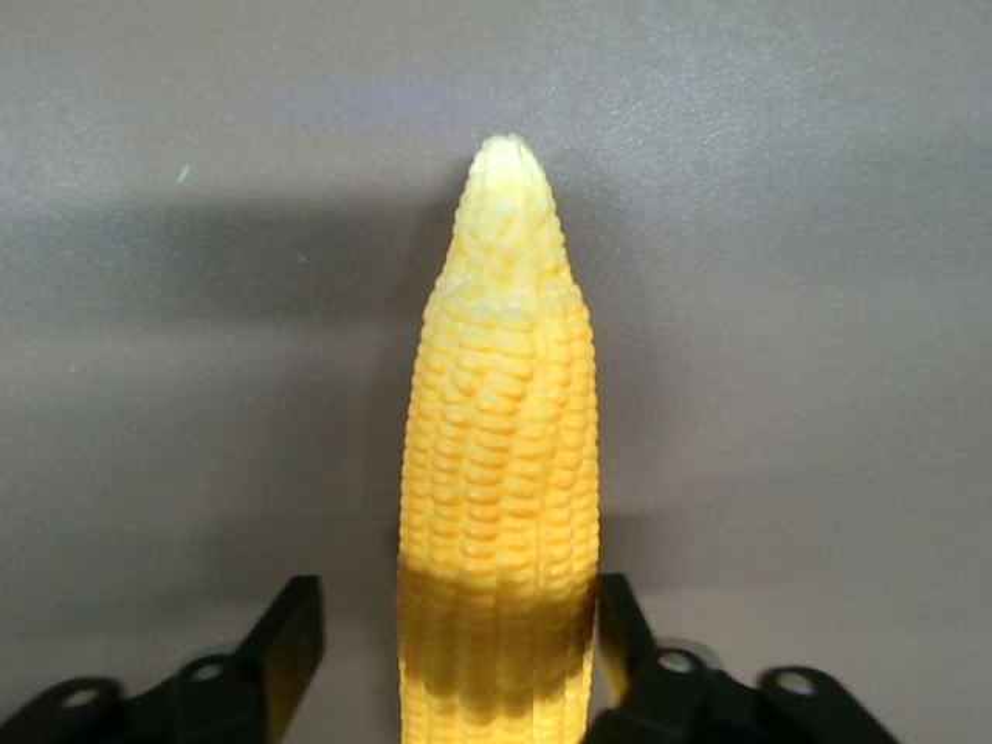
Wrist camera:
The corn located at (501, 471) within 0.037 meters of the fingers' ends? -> nope
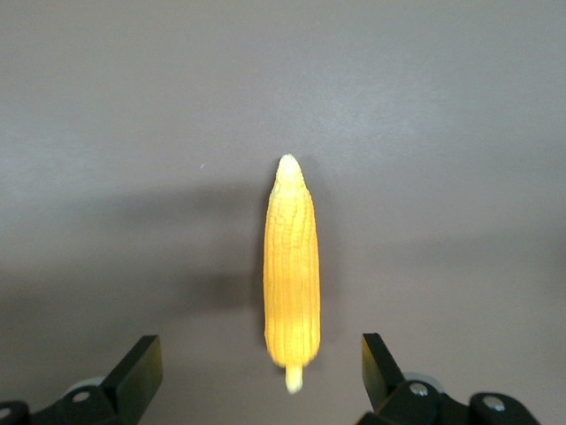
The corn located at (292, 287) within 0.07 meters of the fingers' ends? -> nope
